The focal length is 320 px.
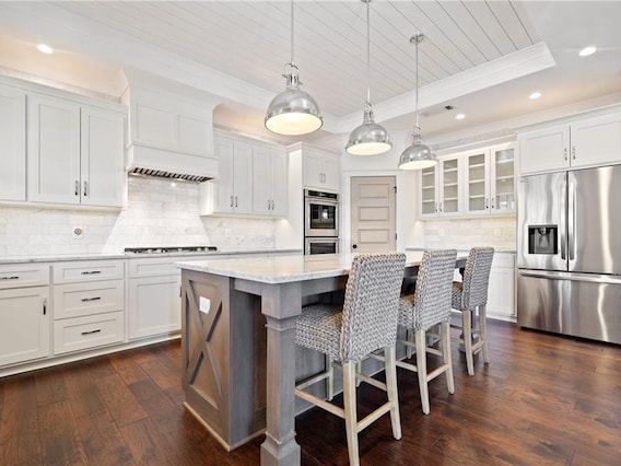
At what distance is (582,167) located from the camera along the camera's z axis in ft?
11.5

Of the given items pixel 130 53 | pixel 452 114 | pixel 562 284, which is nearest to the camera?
pixel 130 53

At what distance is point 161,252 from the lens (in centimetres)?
333

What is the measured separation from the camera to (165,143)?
11.0 ft

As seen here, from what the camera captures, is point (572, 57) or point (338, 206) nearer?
point (572, 57)

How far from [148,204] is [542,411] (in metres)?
3.97

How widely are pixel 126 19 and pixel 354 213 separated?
11.9 feet

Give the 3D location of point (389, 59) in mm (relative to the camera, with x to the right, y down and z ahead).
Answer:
(809, -1782, 3326)

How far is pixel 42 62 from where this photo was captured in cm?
290

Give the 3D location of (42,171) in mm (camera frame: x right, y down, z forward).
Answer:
(-2358, -542, 2730)

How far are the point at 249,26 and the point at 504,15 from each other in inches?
83.6

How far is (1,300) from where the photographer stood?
7.84 ft

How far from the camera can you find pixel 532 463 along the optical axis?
1.57m

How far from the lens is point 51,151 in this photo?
9.11 ft

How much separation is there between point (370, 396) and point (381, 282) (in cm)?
103

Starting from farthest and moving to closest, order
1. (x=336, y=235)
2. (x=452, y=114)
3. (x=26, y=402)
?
(x=336, y=235) > (x=452, y=114) > (x=26, y=402)

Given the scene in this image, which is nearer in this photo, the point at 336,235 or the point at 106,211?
the point at 106,211

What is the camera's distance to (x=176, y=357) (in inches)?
113

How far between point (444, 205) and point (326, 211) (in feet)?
5.91

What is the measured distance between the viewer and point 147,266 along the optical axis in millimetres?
3155

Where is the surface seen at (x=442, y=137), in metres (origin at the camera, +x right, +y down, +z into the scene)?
(2.09, -1.52, 5.18)

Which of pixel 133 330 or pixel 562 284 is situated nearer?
pixel 133 330

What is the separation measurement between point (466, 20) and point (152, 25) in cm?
268
